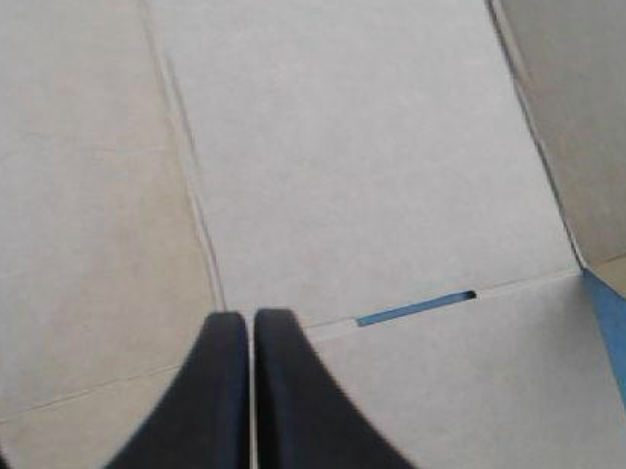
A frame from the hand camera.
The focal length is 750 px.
### Which is farther out, the point at (20, 160) or the point at (395, 73)?
point at (395, 73)

### What's the distance to the point at (578, 2) from the camera position, in cm? Digits only.
35.9

### What is the Euclidean distance between the box at (341, 113) and the point at (578, 2), in cm? Digits only.
12.7

### Give me the range from the camera to the box at (341, 113). I need it in cm. Digits only.
33.0

### Estimate the distance between the camera and the point at (81, 210). I need it in cm. Digits only.
27.3

### Give the depth of the point at (437, 280) relative to the camera. I need it in cm. Digits only.
33.6

